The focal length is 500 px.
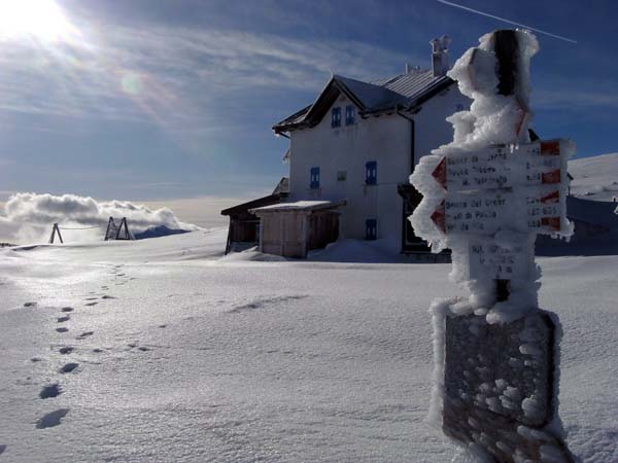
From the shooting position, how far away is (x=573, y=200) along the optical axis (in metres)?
31.0

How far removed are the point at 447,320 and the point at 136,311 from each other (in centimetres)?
468

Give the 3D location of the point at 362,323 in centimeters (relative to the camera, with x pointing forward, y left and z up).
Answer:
(518, -56, -96)

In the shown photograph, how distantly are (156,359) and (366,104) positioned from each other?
19225 mm

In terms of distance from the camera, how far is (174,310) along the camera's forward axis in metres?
6.22

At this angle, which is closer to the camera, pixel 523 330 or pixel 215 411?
pixel 523 330

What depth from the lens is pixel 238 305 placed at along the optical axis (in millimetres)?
6230

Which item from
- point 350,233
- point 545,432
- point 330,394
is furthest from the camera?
point 350,233

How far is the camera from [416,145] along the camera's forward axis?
21.2 metres

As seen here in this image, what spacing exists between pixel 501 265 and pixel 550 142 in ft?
2.15

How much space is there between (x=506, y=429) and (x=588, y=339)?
7.94ft

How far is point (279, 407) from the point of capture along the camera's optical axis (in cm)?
322

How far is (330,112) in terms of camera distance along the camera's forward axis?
23.6 meters

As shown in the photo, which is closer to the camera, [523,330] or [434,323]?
[523,330]

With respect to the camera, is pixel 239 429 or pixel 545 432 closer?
pixel 545 432

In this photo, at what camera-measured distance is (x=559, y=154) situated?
2385mm

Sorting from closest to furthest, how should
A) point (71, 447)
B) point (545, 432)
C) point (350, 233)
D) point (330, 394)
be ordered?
point (545, 432) → point (71, 447) → point (330, 394) → point (350, 233)

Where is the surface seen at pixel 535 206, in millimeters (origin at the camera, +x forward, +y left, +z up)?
(2449, -1119, 125)

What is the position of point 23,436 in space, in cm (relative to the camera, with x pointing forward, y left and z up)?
(290, 167, -120)

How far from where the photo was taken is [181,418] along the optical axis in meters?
3.06

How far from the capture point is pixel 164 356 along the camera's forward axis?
4.44 m

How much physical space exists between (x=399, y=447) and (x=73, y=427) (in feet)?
6.33

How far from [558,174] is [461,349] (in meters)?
1.03
